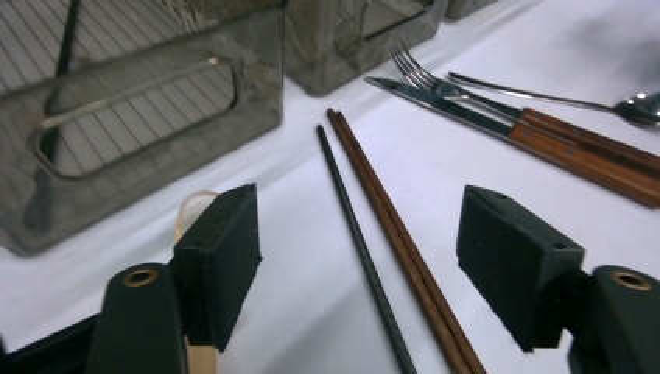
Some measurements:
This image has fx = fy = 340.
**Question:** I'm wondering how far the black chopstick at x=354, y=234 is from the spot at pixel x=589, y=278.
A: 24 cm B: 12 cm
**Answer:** B

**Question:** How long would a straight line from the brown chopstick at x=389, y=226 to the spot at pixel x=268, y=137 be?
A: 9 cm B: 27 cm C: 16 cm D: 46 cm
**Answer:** A

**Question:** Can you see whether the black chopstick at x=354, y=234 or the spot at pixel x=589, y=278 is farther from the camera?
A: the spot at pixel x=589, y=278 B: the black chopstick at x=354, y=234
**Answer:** B

